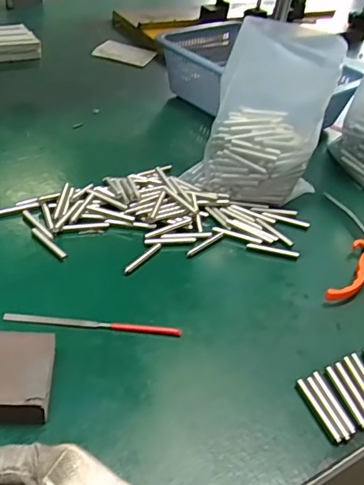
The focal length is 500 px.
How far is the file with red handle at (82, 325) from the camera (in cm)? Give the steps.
Edges: (2, 316), (182, 333)
Real size ~ 16.4 cm
Apparent size = sqrt((182 - 2)**2 + (333 - 316)**2) = 181 px
Distance from the camera = focal length * real size / apparent size = 500 * 16.4 / 181 = 45.3 cm
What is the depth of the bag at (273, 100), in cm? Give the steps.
Edges: (285, 22), (242, 200)
Real size ~ 22.4 cm
Apparent size = sqrt((285 - 242)**2 + (200 - 22)**2) = 183 px
Distance from the camera = focal length * real size / apparent size = 500 * 22.4 / 183 = 61.2 cm
